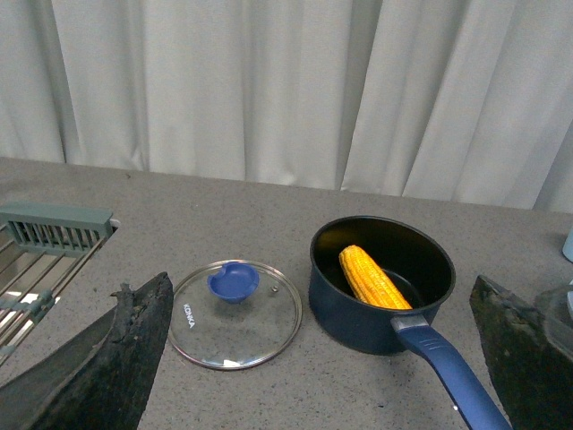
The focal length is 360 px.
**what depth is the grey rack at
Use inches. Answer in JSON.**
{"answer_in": 25}

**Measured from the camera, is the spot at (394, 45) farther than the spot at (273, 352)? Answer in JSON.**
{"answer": true}

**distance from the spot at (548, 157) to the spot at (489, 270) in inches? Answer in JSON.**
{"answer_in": 11}

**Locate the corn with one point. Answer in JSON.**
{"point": [375, 279]}

